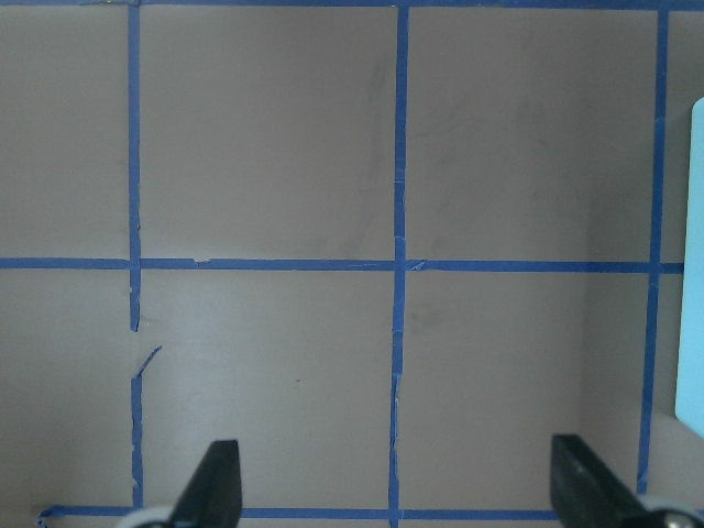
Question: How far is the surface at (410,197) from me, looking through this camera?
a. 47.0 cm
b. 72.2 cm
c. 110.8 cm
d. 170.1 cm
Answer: a

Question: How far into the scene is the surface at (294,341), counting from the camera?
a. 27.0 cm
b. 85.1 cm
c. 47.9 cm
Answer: c

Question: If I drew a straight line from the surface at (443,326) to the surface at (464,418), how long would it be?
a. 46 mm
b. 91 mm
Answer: b

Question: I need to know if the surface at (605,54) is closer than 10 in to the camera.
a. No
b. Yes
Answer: a

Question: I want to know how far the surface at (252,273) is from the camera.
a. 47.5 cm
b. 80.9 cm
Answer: a

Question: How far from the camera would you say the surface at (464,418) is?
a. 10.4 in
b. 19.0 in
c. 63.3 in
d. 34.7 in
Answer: b

